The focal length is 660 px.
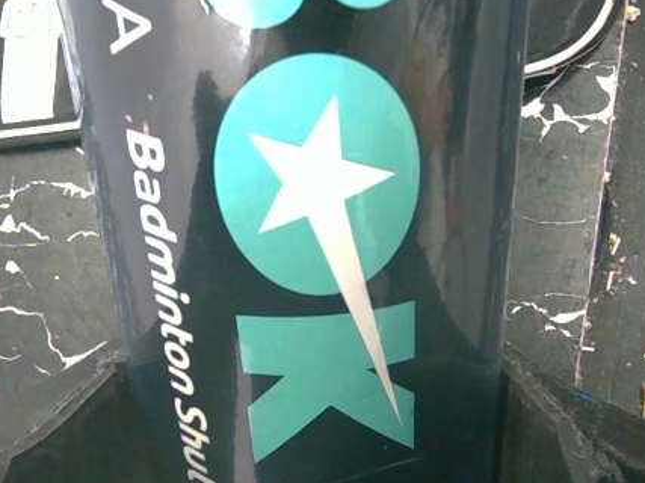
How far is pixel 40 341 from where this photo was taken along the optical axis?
0.304m

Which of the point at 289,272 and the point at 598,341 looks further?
the point at 598,341

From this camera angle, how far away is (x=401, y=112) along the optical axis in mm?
74

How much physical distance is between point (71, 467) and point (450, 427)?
0.052 m

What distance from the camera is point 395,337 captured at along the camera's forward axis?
0.278 ft

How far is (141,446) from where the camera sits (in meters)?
0.081

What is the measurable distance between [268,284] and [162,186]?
0.056 ft

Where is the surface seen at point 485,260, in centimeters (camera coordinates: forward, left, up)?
(8.8, -2.2, -0.3)

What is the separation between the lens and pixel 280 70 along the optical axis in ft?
0.232

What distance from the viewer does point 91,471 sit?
0.229 feet

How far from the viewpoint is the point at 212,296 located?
0.269 feet

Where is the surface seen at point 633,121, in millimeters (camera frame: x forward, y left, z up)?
(265, -126, 49)

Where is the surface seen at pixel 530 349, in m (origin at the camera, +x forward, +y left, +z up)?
(0.249, -0.080, -0.041)

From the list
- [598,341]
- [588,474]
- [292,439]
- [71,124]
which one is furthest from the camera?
[71,124]

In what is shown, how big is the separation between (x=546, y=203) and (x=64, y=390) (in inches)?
8.12

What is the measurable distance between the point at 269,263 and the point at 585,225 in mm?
203

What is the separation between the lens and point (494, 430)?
0.086 m

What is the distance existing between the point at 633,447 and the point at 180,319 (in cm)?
5.7

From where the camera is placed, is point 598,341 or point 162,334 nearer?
point 162,334

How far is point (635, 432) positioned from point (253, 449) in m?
0.049

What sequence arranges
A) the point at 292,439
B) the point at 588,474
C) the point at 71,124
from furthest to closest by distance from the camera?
the point at 71,124, the point at 292,439, the point at 588,474

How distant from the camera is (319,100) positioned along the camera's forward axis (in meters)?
0.072
